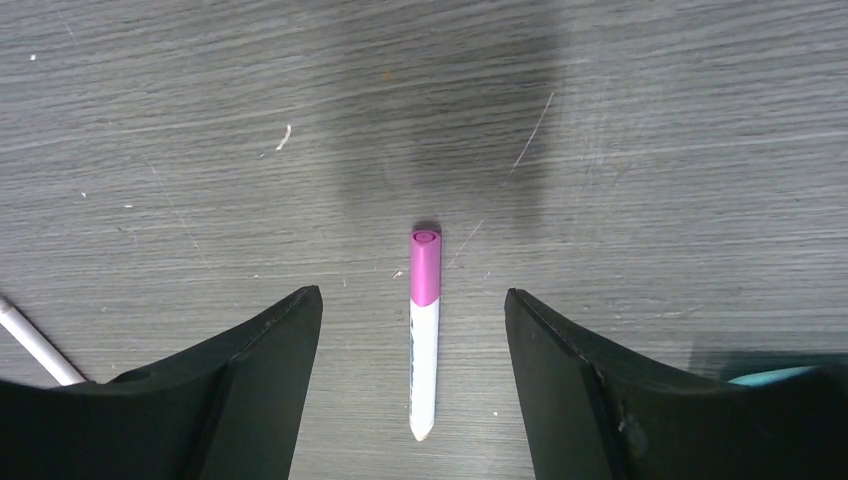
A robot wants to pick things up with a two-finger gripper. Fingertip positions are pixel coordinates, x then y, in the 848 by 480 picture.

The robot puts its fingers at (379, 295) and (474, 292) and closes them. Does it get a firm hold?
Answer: Yes

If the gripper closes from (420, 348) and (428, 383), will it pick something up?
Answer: No

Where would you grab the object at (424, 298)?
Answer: [[391, 347], [459, 355]]

